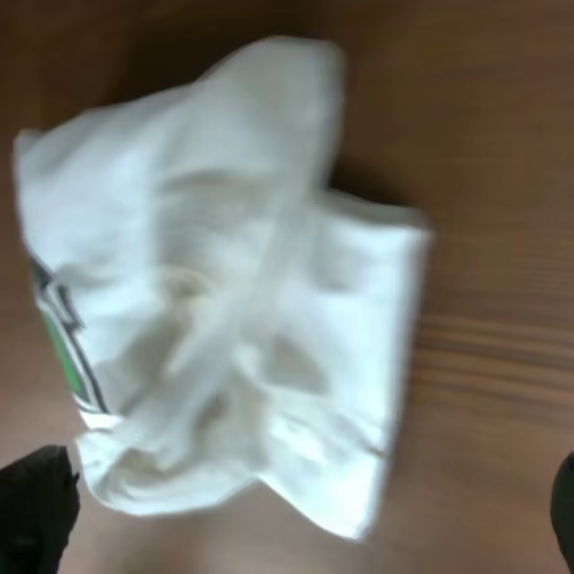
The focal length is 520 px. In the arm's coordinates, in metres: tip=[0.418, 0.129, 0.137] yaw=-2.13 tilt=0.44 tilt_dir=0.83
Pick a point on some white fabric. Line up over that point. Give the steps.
White fabric: at (228, 286)
Where the gripper would land: (462, 261)
Error right in the picture ≈ -0.095 m
Error up in the picture ≈ -0.016 m
Picture right, in the arm's axes = (cos(yaw), sin(yaw)) = (cos(-2.13), sin(-2.13)) = (-0.531, -0.848)
Picture up, in the arm's axes = (-sin(yaw), cos(yaw)) = (0.848, -0.531)
Move = error right × picture right + error up × picture up = -0.095 × (-0.531, -0.848) + (-0.016) × (0.848, -0.531) = (0.037, 0.089) m
New position = tip + move = (0.418, 0.129) + (0.037, 0.089) = (0.455, 0.218) m
Length of the move = √(0.037² + 0.089²) = 0.096 m
Lined up to begin with (within 0.02 m)? 0.096 ≥ 0.02, so no
